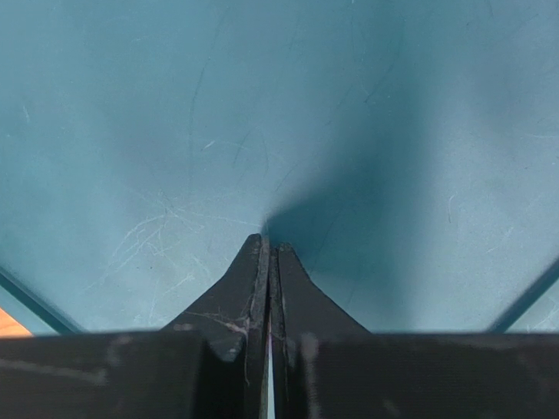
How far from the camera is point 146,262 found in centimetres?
16.2

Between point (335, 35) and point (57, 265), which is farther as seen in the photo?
point (57, 265)

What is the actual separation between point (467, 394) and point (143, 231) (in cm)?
13.7

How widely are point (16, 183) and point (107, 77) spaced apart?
1.94 inches

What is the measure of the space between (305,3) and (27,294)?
136 mm

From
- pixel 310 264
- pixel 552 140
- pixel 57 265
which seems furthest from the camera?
pixel 57 265

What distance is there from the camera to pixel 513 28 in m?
0.123

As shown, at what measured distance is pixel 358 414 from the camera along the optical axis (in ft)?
0.104

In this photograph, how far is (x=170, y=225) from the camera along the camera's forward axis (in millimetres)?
155

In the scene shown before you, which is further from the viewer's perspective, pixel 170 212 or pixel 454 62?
pixel 170 212

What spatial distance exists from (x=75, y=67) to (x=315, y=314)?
111 millimetres

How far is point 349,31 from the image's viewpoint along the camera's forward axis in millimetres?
131

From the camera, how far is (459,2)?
0.124 m

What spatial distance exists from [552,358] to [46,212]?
16.2 cm

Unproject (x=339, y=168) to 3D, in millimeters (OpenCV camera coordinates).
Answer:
(17, -12, 139)

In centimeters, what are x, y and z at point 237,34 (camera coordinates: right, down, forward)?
(-1.2, -5.0, 13.8)

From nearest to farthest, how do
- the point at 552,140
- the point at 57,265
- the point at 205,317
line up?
the point at 205,317 < the point at 552,140 < the point at 57,265

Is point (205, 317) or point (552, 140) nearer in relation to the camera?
point (205, 317)

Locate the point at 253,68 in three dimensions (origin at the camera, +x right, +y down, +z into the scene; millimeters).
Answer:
(-7, -40, 139)

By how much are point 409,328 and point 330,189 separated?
47mm

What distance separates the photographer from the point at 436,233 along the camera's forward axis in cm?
13.8

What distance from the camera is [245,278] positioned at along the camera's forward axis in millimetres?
109

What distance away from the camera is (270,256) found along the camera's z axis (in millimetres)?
130
